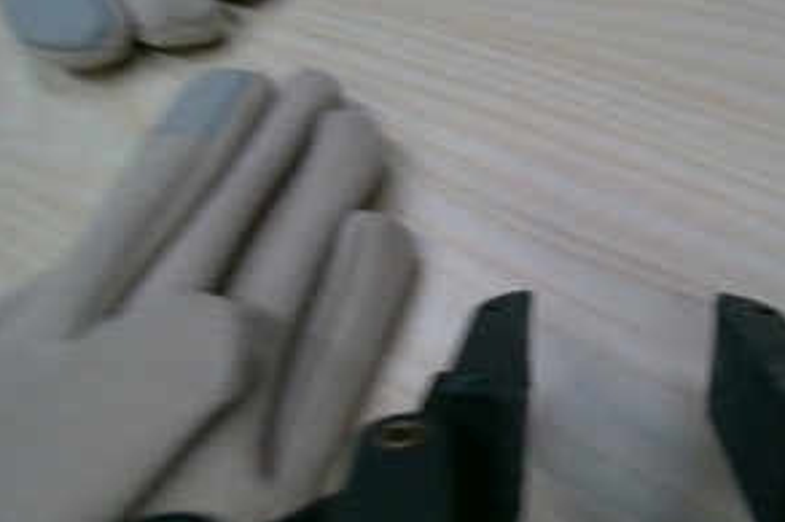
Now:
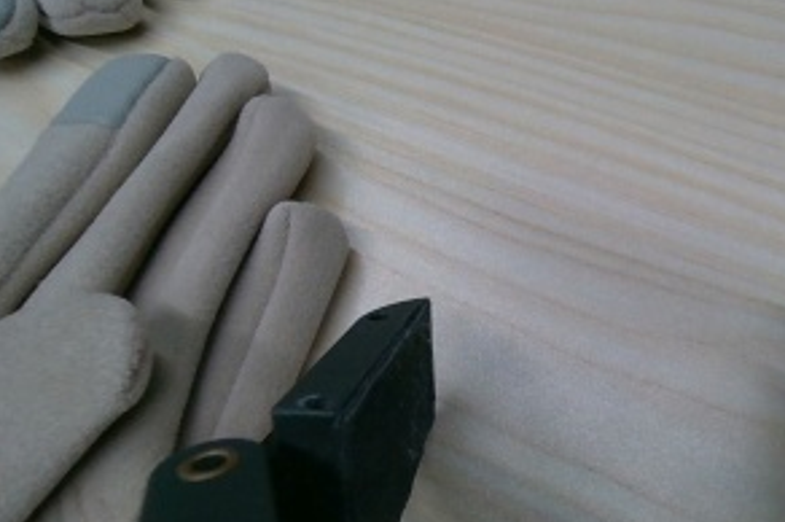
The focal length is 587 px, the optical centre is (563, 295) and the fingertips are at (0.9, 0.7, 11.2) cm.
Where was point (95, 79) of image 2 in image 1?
[186, 90]
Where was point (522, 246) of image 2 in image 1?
[573, 258]
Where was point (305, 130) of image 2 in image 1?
[375, 143]
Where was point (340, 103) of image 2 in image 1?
[405, 117]
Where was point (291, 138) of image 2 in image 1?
[363, 151]
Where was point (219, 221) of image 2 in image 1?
[301, 229]
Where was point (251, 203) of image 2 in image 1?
[328, 212]
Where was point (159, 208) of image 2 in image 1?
[247, 215]
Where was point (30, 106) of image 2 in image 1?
[124, 112]
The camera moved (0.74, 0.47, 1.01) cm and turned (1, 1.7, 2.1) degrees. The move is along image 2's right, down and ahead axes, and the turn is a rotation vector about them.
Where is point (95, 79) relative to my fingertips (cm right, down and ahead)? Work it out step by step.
In image 1: (186, 90)
Lens distortion: small
With the camera's turn undone = (186, 90) rotated by (-1, -1.7, -2.1) degrees = (156, 112)
Parallax in x = 156 - 95 = 61 px
Pixels from centre = 156 - 563 = -407 px
Depth = (focal length * move right - pixels from centre * move ahead) / parallax = (587 * 0.74 - (-407) * 1.01) / 61 = (434.38 - (-411.07)) / 61 = 845.45 / 61 = 13.9 cm
Right of the camera = (x - centre x) * depth / focal length = (95 - 563) * 13.9 / 587 = -11.1 cm
Down from the camera = (y - centre y) * depth / focal length = (79 - 295) * 13.9 / 587 = -5.1 cm
From the fingertips = (right, down, depth) - fingertips = (-11.1, -5.1, 13.9) - (0.9, 0.7, 11.2) = (-12.0, -5.8, 2.7) cm
If I closed now, would that point be between the fingertips? no
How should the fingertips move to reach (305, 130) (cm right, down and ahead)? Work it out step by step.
In image 1: (375, 143)
Lens distortion: small
With the camera's turn undone = (375, 143) rotated by (-1, -1.7, -2.1) degrees = (351, 160)
Parallax in x = 351 - 305 = 46 px
Pixels from centre = 351 - 563 = -212 px
Depth = (focal length * move right - pixels from centre * move ahead) / parallax = (587 * 0.74 - (-212) * 1.01) / 46 = (434.38 - (-214.12)) / 46 = 648.5 / 46 = 14.1 cm
Right of the camera = (x - centre x) * depth / focal length = (305 - 563) * 14.1 / 587 = -6.2 cm
Down from the camera = (y - centre y) * depth / focal length = (130 - 295) * 14.1 / 587 = -4.0 cm
From the fingertips = (right, down, depth) - fingertips = (-6.2, -4.0, 14.1) - (0.9, 0.7, 11.2) = (-7.1, -4.7, 2.9) cm
If I closed now, would that point be between the fingertips? no
